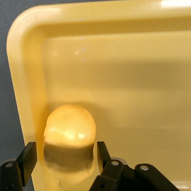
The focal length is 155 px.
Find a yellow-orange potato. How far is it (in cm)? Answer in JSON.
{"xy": [69, 127], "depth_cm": 13.8}
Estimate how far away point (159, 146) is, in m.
0.194
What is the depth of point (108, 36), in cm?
15.3
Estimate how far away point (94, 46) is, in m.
0.157
